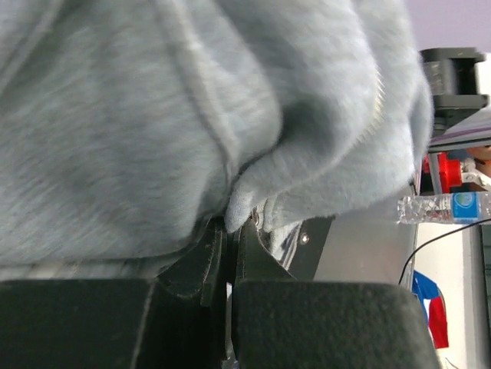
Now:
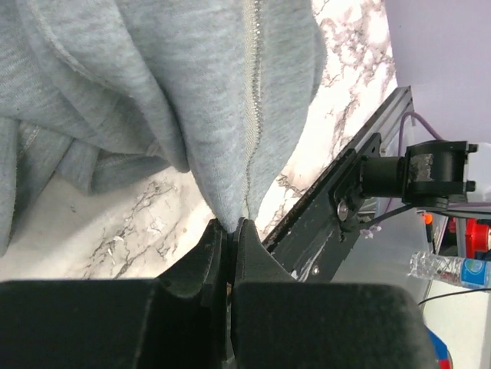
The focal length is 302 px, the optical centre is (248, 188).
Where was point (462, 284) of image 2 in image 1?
[454, 221]
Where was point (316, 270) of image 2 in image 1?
[305, 239]
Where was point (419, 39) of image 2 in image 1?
out of view
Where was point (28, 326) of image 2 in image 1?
on the gripper
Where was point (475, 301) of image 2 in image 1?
[451, 235]
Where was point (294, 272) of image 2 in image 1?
[279, 247]
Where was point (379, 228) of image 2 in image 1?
hidden
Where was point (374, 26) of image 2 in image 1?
out of view
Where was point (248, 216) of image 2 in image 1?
moved
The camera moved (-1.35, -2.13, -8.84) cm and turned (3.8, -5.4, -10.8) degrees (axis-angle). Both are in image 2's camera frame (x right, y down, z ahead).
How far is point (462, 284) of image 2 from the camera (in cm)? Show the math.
In image 1: (454, 221)
Lens distortion: small
Without the rotation = (454, 221) rotated by (-3.8, 5.4, 10.8) degrees = (489, 289)
Shift in x = 489 - 462 = 27 px
Pixels from centre = 489 - 248 = 241 px
Depth = (focal length * move right - pixels from centre * move ahead) / shift = (302 * (-1.35) - 241 * (-8.84)) / 27 = (-407.7 - (-2130.44)) / 27 = 1722.74 / 27 = 63.8 cm
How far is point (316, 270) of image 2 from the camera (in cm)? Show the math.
In image 1: (305, 239)
Lens distortion: small
Without the rotation = (305, 239) rotated by (-3.8, 5.4, 10.8) degrees = (323, 274)
Shift in x = 323 - 316 = 7 px, too small to triangulate
Depth ≈ 38.9 cm
